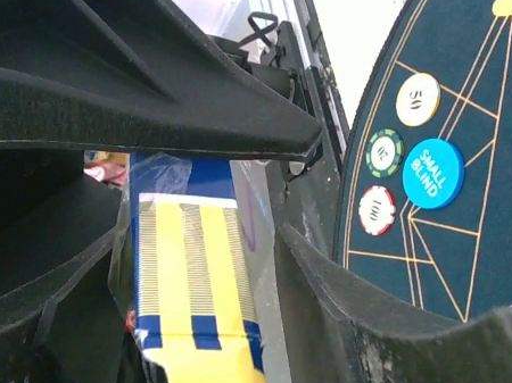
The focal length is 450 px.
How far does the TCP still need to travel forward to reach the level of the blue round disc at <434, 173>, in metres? 0.120 metres
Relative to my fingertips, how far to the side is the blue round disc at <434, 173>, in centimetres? right 15.6 centimetres
